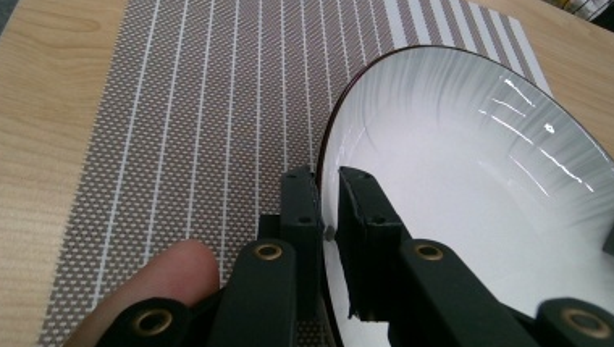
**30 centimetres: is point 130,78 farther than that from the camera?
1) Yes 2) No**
2)

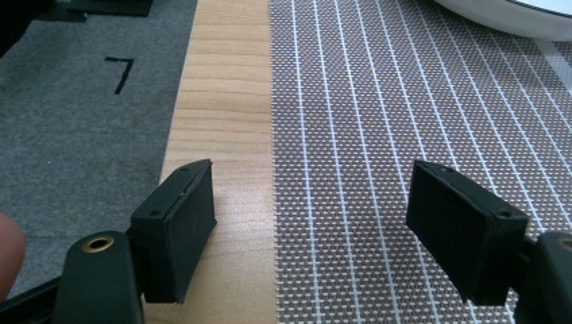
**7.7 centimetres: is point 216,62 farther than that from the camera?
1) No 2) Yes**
2)

